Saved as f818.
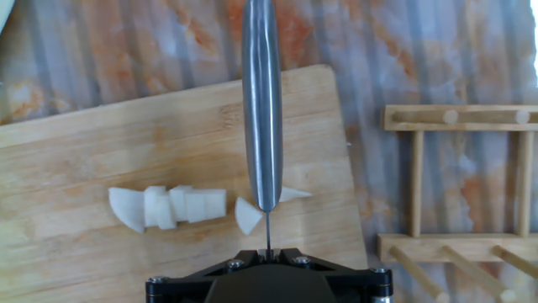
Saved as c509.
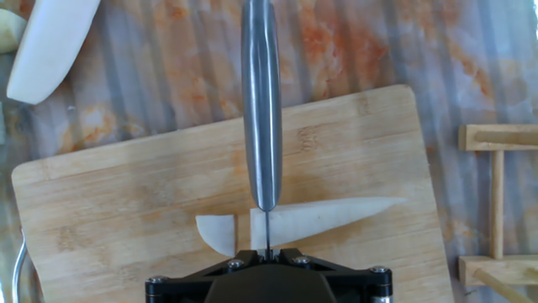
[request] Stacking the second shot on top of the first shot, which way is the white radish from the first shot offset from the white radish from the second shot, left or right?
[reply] Left
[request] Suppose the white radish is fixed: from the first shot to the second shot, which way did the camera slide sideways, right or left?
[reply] Left
